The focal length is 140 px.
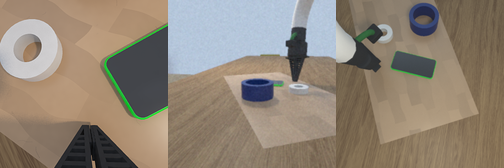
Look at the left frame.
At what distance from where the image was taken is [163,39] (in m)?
0.14

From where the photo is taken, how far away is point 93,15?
16.3 centimetres

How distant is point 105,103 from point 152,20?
0.10 m

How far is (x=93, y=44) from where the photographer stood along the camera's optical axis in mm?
157

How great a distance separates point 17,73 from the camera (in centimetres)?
14.1

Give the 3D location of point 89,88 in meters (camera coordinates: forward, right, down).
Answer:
(0.149, 0.006, 0.005)

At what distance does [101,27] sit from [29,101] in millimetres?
117

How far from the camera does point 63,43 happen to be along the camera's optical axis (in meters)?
0.16

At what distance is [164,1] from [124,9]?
0.04m

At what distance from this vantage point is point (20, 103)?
0.15m

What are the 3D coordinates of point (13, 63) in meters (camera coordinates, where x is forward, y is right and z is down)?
(0.143, -0.075, -0.022)

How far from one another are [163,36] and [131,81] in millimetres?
57

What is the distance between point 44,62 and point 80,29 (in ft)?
0.20

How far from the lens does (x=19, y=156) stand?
146 mm

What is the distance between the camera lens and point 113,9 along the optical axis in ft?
0.53

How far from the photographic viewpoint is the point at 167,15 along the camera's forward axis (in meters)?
0.15

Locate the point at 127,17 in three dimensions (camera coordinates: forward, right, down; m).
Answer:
(0.158, 0.049, -0.076)

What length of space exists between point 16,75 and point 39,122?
0.183 feet
